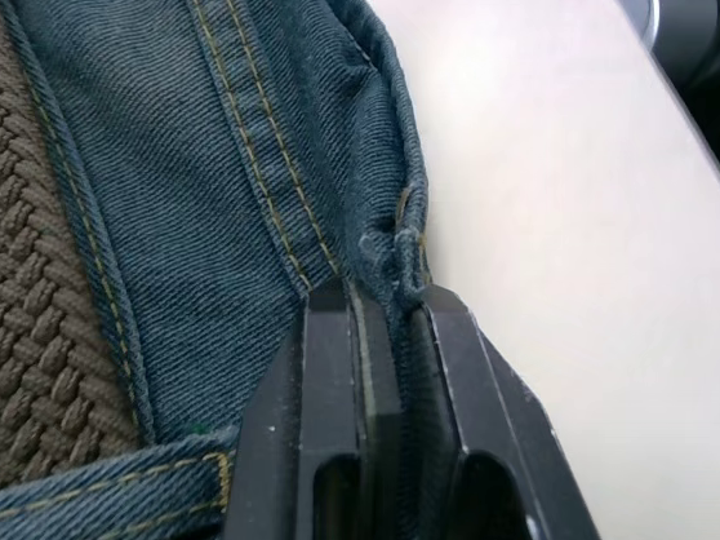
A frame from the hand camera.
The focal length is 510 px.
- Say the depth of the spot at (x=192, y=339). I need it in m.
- 0.098 meters.
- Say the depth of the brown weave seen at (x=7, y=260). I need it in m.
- 0.089 meters.
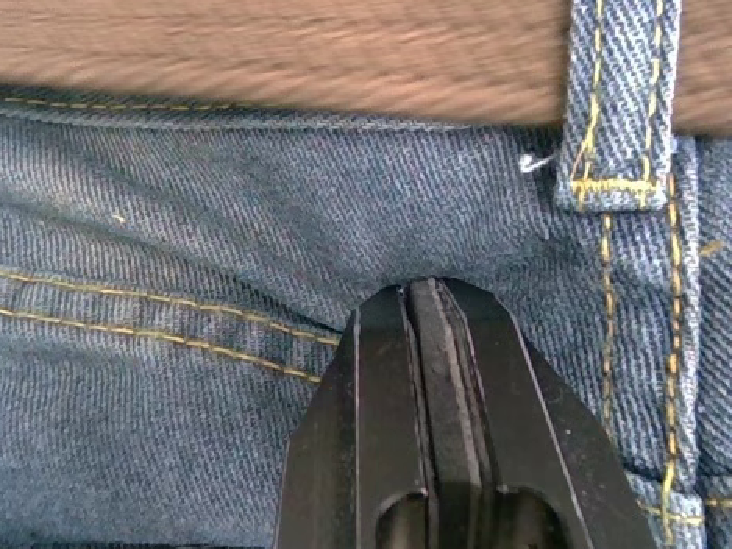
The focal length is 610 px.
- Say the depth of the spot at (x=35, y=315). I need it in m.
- 0.102 meters.
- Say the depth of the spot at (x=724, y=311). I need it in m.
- 0.076 meters.
